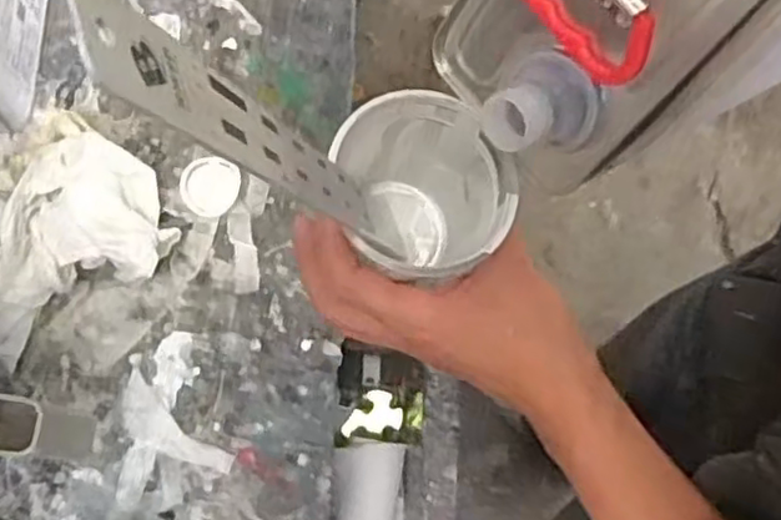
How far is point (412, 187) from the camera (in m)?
0.360
